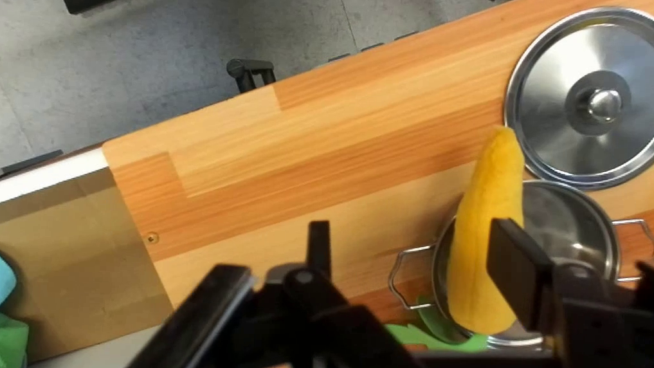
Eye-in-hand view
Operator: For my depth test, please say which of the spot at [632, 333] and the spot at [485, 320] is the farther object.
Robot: the spot at [485, 320]
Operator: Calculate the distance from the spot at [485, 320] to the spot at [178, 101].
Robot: ~28.6 in
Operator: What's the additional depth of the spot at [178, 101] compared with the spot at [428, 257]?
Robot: ~21.7 in
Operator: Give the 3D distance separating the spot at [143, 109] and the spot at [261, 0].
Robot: ~11.0 in
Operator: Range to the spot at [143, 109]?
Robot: ~33.1 in
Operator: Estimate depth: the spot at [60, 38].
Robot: ~32.2 in
